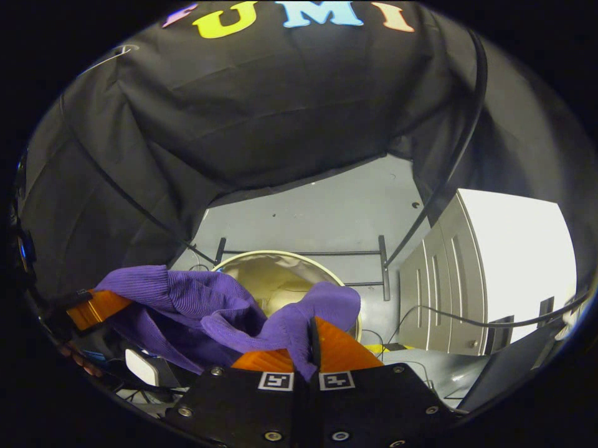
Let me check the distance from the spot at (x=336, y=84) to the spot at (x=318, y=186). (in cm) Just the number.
67.3
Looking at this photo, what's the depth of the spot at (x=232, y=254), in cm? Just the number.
101.1
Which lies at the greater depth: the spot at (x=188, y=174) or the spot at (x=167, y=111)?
spot at (x=188, y=174)
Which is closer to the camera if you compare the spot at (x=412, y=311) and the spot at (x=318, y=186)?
spot at (x=412, y=311)
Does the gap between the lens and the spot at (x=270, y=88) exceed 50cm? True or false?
True
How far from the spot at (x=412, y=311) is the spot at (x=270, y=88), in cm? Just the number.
115.6
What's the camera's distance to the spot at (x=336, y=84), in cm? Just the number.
72.7
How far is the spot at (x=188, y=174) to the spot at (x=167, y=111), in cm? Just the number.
42.9
